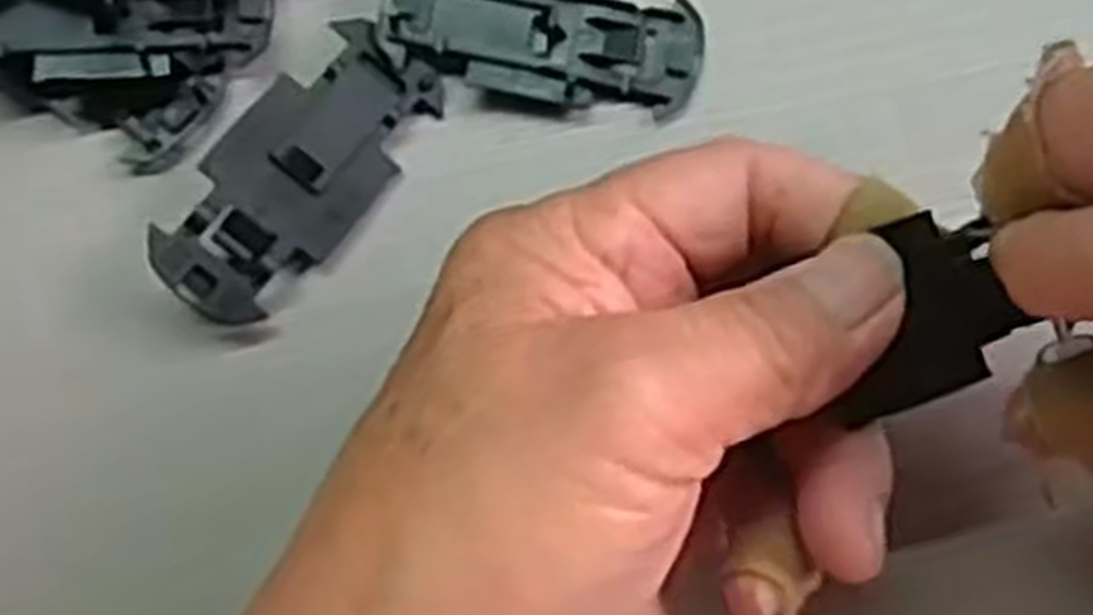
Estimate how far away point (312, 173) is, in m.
0.274
